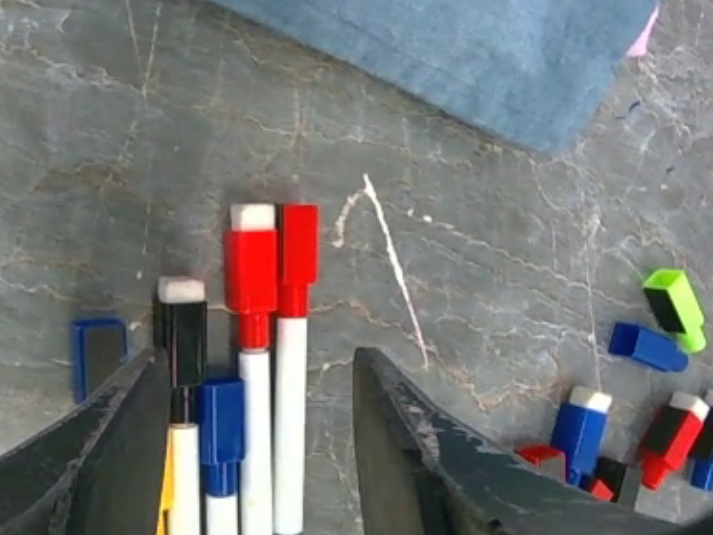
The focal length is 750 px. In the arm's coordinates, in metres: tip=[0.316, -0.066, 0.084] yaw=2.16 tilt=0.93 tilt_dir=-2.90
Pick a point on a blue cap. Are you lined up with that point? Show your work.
Blue cap: at (223, 395)
Going straight down, the gripper lands at: (168, 335)
Error right in the image ≈ 0.016 m
Error up in the image ≈ -0.018 m
Image right, in the arm's axes = (cos(yaw), sin(yaw)) = (cos(2.16), sin(2.16)) = (-0.556, 0.831)
Image up, in the arm's axes = (-sin(yaw), cos(yaw)) = (-0.831, -0.556)
Move = error right × image right + error up × image up = 0.016 × (-0.556, 0.831) + (-0.018) × (-0.831, -0.556) = (0.006, 0.023) m
Target = tip + move = (0.316, -0.066) + (0.006, 0.023) = (0.322, -0.043) m
Length of the move = √(0.006² + 0.023²) = 0.024 m
Lined up (within 0.02 m)? 0.024 ≥ 0.02, so no
